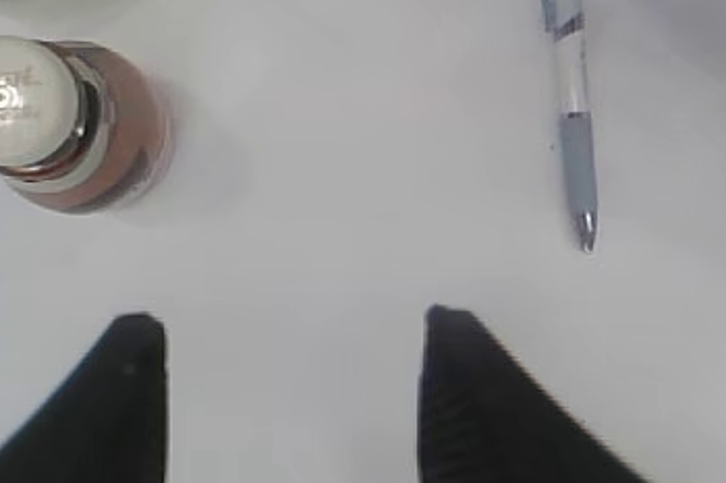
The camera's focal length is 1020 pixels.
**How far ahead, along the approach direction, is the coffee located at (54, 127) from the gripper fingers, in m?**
0.135 meters

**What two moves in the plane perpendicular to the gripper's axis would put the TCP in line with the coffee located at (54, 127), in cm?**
left 5.7 centimeters / down 2.1 centimeters

